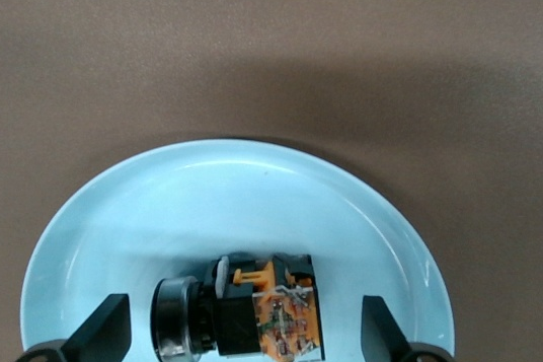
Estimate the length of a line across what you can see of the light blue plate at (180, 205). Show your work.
Actual size ≈ 17.1 cm
Edge pixels: (26, 273), (440, 273)
Size in the image = 440 − 26 = 414 px
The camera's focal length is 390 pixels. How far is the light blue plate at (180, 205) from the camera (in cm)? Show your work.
Depth = focal length × actual size / size in the image = 390 × 17.1 / 414 = 16.1 cm
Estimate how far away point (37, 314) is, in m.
0.174
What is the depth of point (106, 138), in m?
0.169
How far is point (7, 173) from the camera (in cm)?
17.5
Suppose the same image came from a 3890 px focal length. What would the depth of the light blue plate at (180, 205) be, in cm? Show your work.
Depth = focal length × actual size / size in the image = 3890 × 17.1 / 414 = 160.7 cm
